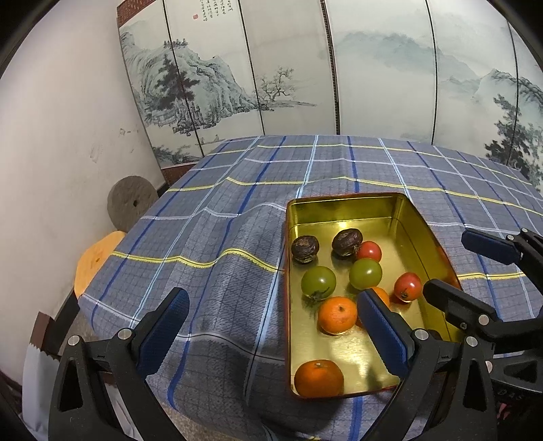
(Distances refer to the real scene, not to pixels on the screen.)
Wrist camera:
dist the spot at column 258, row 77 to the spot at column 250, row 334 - 48.0 in
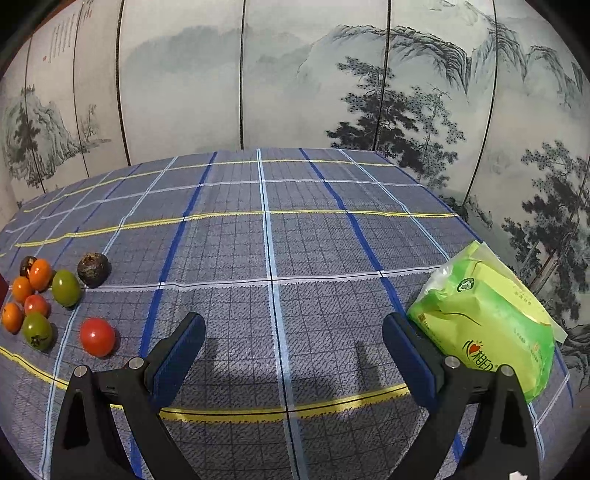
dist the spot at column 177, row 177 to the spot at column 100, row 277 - 10.5 in
